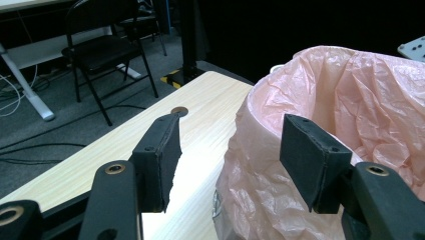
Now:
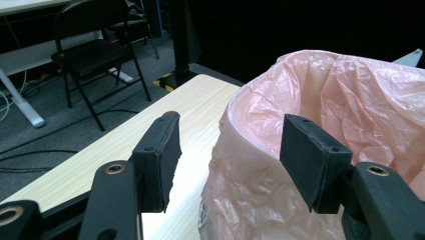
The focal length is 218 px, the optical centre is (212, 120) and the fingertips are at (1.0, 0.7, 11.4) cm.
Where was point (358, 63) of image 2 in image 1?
[375, 59]
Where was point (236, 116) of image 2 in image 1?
[254, 108]
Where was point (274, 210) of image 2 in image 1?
[293, 199]
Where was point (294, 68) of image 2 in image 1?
[310, 63]
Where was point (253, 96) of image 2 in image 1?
[270, 89]
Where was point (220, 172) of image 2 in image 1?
[236, 163]
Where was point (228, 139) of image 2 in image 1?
[247, 129]
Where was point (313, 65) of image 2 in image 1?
[328, 61]
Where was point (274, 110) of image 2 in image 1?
[290, 103]
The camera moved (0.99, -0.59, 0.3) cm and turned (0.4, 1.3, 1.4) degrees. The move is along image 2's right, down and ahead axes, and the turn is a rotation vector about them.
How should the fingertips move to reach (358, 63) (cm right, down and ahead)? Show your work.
Same point in image 1: (375, 59)
Lens distortion: small
With the camera's turn undone = (375, 59) rotated by (-0.4, -1.3, -1.4) degrees = (366, 58)
Disparity in x = 366 − 358 = 8 px, too small to triangulate
Depth by eye ≈ 21.7 cm
Right of the camera ≈ 14.7 cm
Down from the camera ≈ -5.7 cm
Offset = (right, down, depth) − fingertips = (14.7, -5.7, 21.7) − (1.0, 0.7, 11.4) = (13.7, -6.4, 10.3) cm
Between the fingers? no
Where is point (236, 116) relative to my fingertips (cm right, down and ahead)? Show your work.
Same point in image 1: (254, 108)
Lens distortion: small
With the camera's turn undone = (254, 108) rotated by (-0.4, -1.3, -1.4) degrees = (249, 109)
Disparity in x = 249 − 236 = 13 px
Pixels from centre = 249 − 212 = 37 px
Depth = (focal length × move right − pixels from centre × move ahead) / disparity = (218 × 0.99 − 37 × 0.3) / 13 = (215.82 − 11.1) / 13 = 204.72 / 13 = 15.7 cm
Right of the camera = (x − centre x) × depth / focal length = (236 − 212) × 15.7 / 218 = 1.7 cm
Down from the camera = (y − centre y) × depth / focal length = (116 − 120) × 15.7 / 218 = -0.3 cm
Offset = (right, down, depth) − fingertips = (1.7, -0.3, 15.7) − (1.0, 0.7, 11.4) = (0.7, -1.0, 4.3) cm
Between the fingers? no
